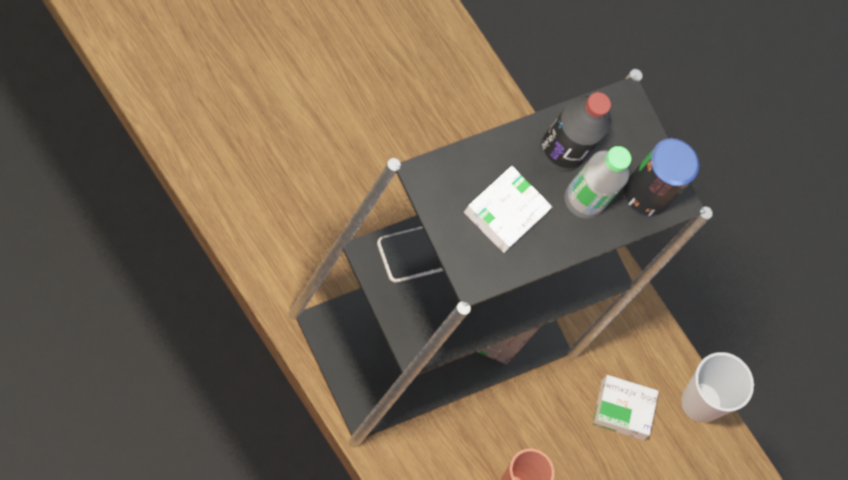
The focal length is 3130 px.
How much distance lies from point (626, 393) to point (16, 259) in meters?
1.152

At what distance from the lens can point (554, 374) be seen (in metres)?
4.774

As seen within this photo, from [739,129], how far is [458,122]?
1014 millimetres

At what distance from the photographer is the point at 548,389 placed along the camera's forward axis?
476.3cm

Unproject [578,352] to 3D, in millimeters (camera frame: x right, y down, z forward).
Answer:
(235, 171, 4759)

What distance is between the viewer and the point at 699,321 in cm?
559.0

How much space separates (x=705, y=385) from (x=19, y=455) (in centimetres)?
116.7

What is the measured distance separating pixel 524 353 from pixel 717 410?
305 millimetres

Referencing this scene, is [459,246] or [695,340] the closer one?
[459,246]

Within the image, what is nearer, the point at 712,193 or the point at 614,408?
the point at 614,408

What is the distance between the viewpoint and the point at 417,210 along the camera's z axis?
13.546ft

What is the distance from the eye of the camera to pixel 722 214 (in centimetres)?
567.8

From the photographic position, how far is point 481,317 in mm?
4434

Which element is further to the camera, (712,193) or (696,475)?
(712,193)

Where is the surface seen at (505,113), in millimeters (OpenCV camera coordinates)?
(128, -198, 4908)

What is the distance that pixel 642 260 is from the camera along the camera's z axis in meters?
5.604

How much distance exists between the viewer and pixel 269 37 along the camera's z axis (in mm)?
4849
